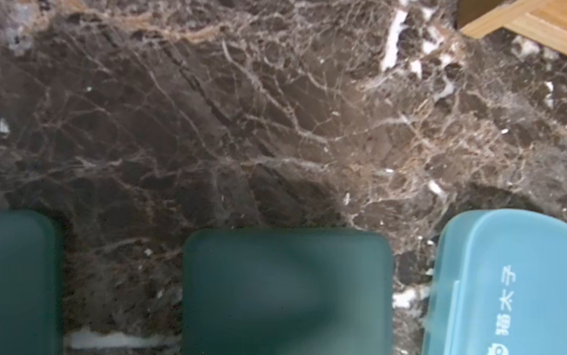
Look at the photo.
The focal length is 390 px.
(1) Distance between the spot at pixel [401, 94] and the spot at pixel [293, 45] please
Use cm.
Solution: Close to 5.0 centimeters.
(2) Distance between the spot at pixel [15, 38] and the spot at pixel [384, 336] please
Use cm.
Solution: Close to 14.9 centimeters.
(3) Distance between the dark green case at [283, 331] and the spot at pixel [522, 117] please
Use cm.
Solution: Close to 15.1 centimeters.
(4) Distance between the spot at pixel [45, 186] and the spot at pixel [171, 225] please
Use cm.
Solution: Close to 4.1 centimeters.
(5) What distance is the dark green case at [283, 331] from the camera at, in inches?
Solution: Close to 4.6 inches.
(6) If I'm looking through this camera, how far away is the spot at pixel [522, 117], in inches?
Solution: 7.5 inches from the camera.
